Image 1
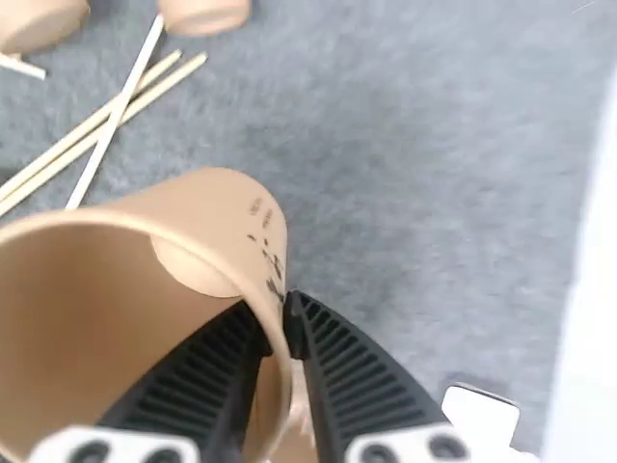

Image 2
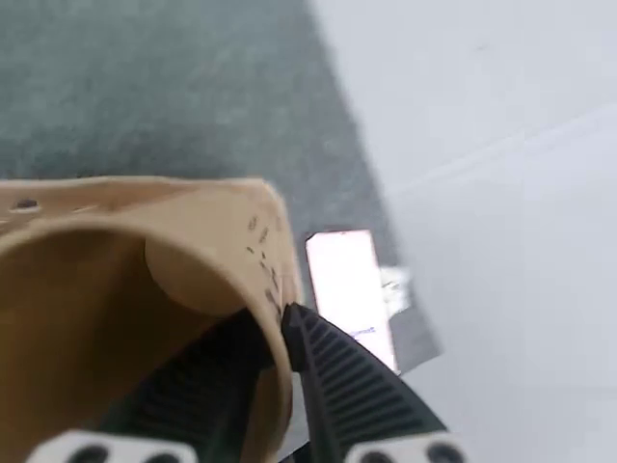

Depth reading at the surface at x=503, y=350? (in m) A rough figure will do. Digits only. 0.56
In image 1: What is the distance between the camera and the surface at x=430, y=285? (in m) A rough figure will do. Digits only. 0.38
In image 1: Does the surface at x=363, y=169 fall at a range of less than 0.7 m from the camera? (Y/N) Y
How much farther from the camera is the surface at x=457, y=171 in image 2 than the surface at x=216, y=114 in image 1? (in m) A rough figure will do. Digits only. 0.25
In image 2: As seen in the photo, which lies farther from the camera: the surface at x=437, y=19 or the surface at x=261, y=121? surface at x=437, y=19
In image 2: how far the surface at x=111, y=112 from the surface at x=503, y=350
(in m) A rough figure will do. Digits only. 0.52
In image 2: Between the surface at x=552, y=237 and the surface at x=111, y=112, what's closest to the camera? surface at x=111, y=112
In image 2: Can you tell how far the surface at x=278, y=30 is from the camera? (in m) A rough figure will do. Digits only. 0.50
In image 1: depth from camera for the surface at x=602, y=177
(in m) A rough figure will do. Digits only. 0.46
